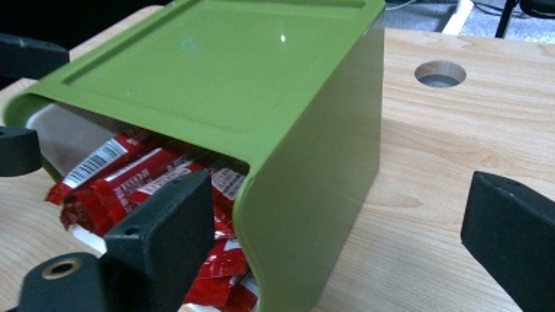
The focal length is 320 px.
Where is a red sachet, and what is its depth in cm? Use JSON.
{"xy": [225, 263], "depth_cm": 12.5}
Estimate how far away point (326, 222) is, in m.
0.166
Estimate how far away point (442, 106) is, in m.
0.292
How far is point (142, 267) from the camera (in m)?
0.061
